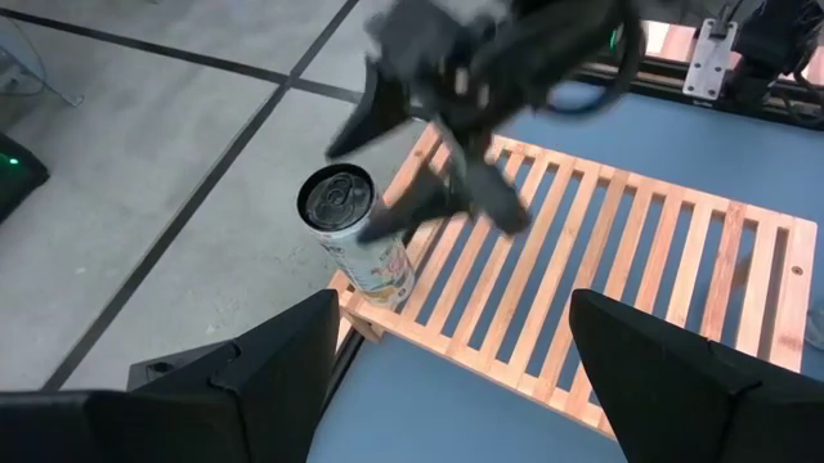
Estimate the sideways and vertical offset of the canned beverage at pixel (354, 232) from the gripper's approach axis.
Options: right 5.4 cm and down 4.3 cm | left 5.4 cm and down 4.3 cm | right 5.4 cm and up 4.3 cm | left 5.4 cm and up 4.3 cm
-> left 5.4 cm and down 4.3 cm
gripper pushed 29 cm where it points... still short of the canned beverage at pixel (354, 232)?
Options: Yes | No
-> No
